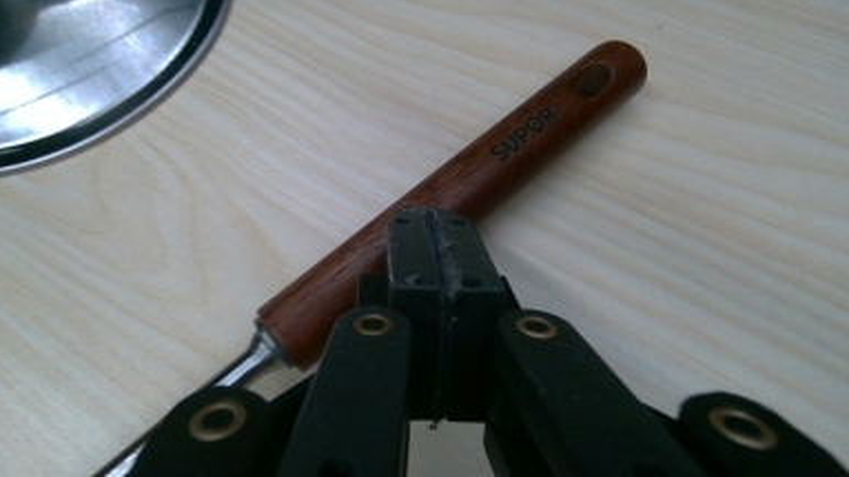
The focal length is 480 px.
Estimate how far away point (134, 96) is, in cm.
15.6
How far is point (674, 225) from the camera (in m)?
0.128
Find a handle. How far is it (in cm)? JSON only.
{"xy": [475, 180], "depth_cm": 10.8}
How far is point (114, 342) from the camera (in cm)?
12.3
